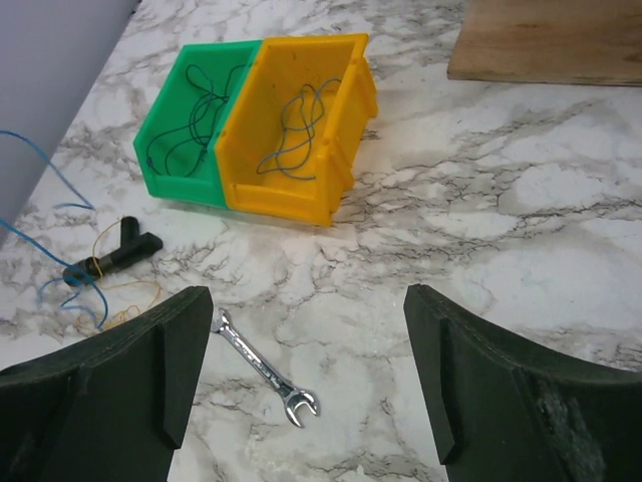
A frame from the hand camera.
When the spot at (x=538, y=304) and the spot at (x=453, y=56) are compared by camera distance, the farther is the spot at (x=453, y=56).
Straight-line distance, the black T-piece @ (x=110, y=256) to the spot at (x=155, y=438): 42 centimetres.
Measured point to point, the spot at (x=453, y=56) and the spot at (x=276, y=252) are 27 centimetres apart.
The black T-piece @ (x=110, y=256) sits 46 centimetres from the camera.
The distance from the camera to the spot at (x=540, y=224) is 32 centimetres.
The spot at (x=14, y=161) sits 64 centimetres from the camera.
In camera coordinates, the spot at (x=276, y=252) has a depth of 41 centimetres.
